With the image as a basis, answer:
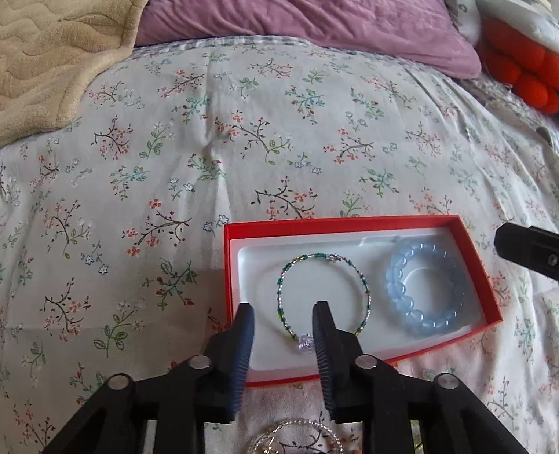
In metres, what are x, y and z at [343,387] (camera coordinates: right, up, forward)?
(0.019, -0.047, 0.067)

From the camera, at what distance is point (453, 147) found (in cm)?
30.0

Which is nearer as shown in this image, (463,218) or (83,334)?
(83,334)

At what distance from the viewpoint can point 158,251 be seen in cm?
19.5

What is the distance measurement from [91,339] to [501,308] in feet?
1.159

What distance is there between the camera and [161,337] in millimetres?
158

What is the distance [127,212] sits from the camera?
0.212 meters

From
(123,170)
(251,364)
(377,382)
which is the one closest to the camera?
(377,382)

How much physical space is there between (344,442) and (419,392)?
4.53 inches

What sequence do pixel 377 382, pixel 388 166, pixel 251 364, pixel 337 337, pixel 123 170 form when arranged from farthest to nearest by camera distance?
pixel 388 166 > pixel 123 170 > pixel 251 364 > pixel 337 337 > pixel 377 382

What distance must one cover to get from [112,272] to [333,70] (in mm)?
357

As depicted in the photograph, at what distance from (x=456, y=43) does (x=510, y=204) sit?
47.8 cm

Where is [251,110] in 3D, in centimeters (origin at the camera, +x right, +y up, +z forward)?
(-3.1, 13.0, 27.9)

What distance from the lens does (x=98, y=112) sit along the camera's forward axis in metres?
0.265

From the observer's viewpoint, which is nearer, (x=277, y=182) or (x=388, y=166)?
(x=277, y=182)

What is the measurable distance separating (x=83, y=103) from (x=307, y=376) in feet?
1.340

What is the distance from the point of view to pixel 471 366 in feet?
0.513

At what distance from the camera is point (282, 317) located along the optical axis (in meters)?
0.145

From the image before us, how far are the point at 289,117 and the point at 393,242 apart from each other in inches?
7.15

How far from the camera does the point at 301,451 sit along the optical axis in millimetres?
126

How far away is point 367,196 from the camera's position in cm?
24.5

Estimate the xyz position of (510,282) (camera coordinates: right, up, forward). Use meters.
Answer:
(0.240, -0.056, 0.199)

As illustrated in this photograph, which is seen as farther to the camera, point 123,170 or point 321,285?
point 123,170
